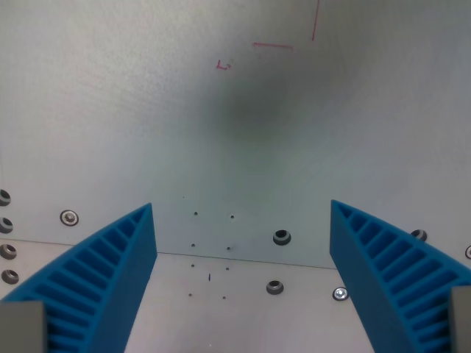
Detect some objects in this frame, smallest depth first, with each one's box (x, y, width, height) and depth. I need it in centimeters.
1. black rubber grommet: [0, 189, 11, 18]; 43.7 cm
2. silver metal screw: [60, 210, 19, 17]; 44.5 cm
3. black rubber grommet: [0, 218, 13, 16]; 44.9 cm
4. black rubber grommet: [411, 229, 17, 13]; 45.4 cm
5. black rubber grommet: [273, 229, 18, 17]; 45.8 cm
6. black rubber grommet: [0, 244, 17, 16]; 46.1 cm
7. black rubber grommet: [266, 280, 18, 15]; 48.4 cm
8. silver metal screw: [333, 287, 16, 14]; 48.7 cm

